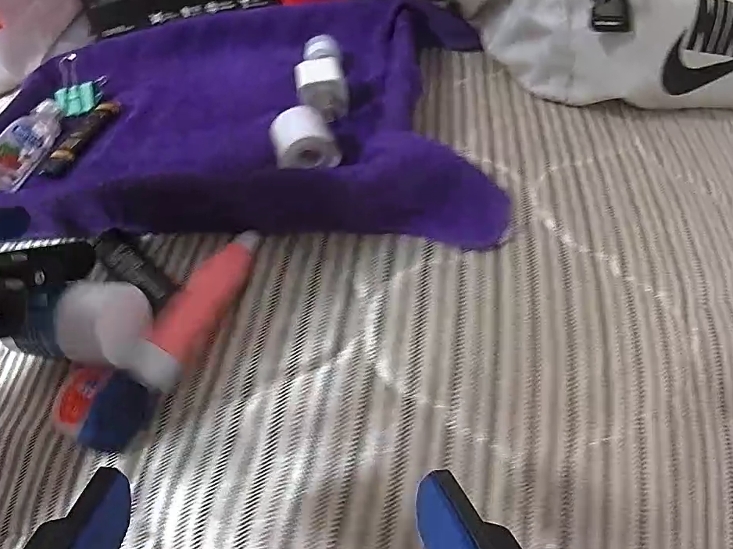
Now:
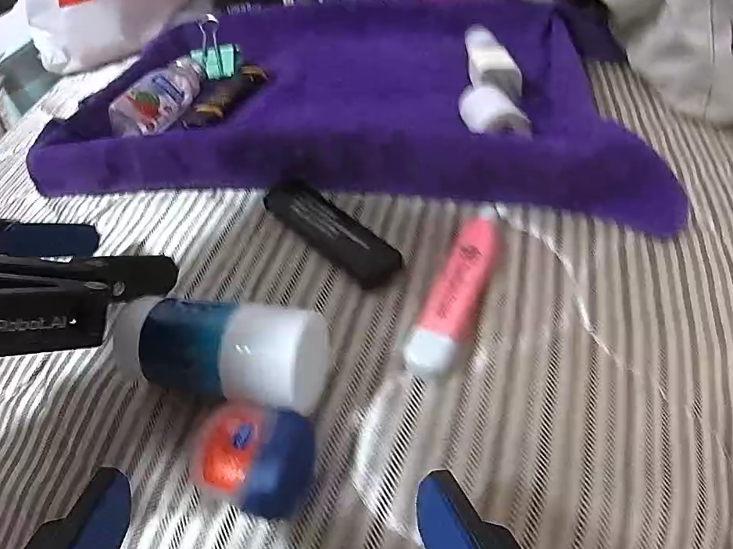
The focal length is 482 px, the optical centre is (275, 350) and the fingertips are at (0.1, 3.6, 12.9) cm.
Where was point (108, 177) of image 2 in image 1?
out of view
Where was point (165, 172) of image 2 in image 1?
[19, 230]
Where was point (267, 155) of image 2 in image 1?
[103, 205]
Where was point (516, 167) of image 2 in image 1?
[316, 196]
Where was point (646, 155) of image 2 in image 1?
[452, 164]
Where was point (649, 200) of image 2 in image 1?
[462, 211]
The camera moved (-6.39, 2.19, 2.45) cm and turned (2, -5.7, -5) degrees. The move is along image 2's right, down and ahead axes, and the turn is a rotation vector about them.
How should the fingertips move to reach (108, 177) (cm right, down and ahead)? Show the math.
Match in image 1: out of view, so can't triangulate
Depth by eye ≈ 27.6 cm
Right of the camera ≈ -10.5 cm
Down from the camera ≈ -10.9 cm
From the fingertips = (right, down, depth) - fingertips = (-10.5, -10.9, 27.6) - (0.1, 3.6, 12.9) = (-10.6, -14.5, 14.7) cm
Between the fingers? no
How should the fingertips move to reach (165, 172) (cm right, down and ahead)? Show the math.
Match in image 1: (19, 230)
Lens distortion: too large to triangulate
Depth by eye ≈ 25.8 cm
Right of the camera ≈ -6.3 cm
Down from the camera ≈ -10.2 cm
From the fingertips = (right, down, depth) - fingertips = (-6.3, -10.2, 25.8) - (0.1, 3.6, 12.9) = (-6.4, -13.8, 12.9) cm
Between the fingers? no
